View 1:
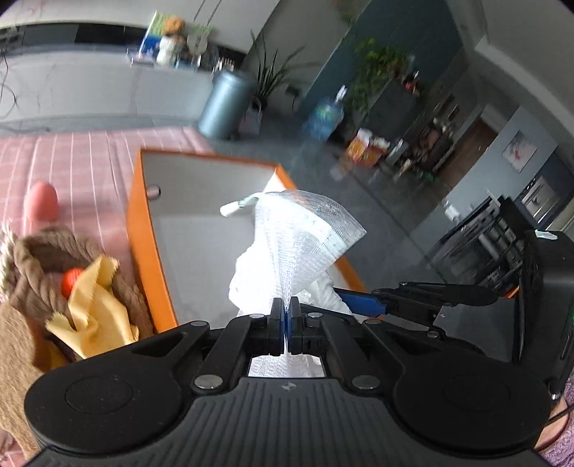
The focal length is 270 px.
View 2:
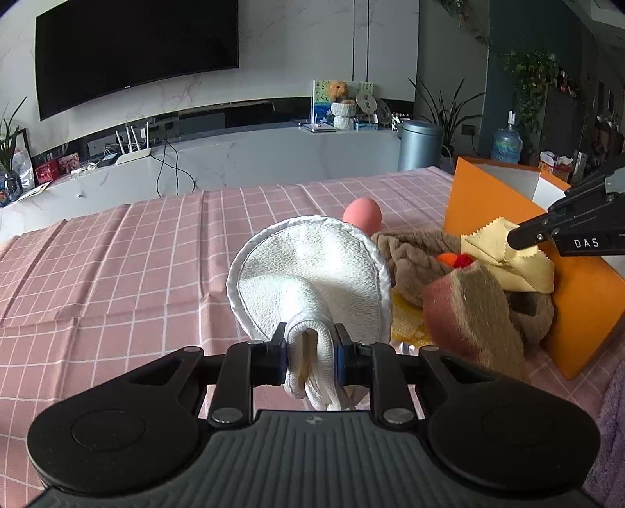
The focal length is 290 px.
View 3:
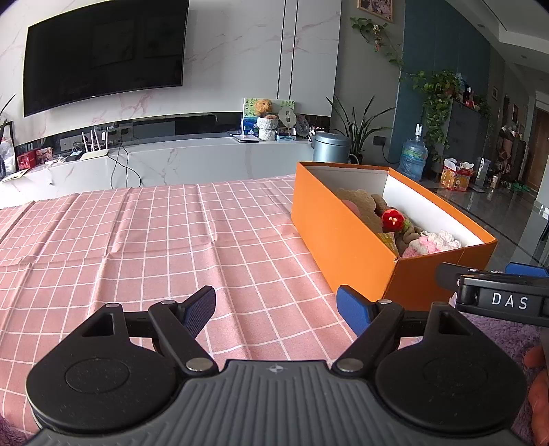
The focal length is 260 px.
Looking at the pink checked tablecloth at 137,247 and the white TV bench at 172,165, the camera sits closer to the pink checked tablecloth.
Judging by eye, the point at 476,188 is 2.39 meters from the camera.
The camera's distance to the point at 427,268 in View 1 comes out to 1.72 meters.
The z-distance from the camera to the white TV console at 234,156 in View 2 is 1.38 meters.
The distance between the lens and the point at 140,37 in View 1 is 1.02 meters.
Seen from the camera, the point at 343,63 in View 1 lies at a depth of 1.96 meters.
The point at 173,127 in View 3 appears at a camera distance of 1.59 meters.
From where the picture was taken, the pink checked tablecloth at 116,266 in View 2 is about 0.34 meters away.
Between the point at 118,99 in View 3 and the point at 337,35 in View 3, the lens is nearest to the point at 118,99 in View 3.
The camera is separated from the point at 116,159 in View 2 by 1.26 meters.
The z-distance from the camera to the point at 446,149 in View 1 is 4.21 meters.
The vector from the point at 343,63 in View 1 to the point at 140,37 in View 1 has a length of 1.67 meters.
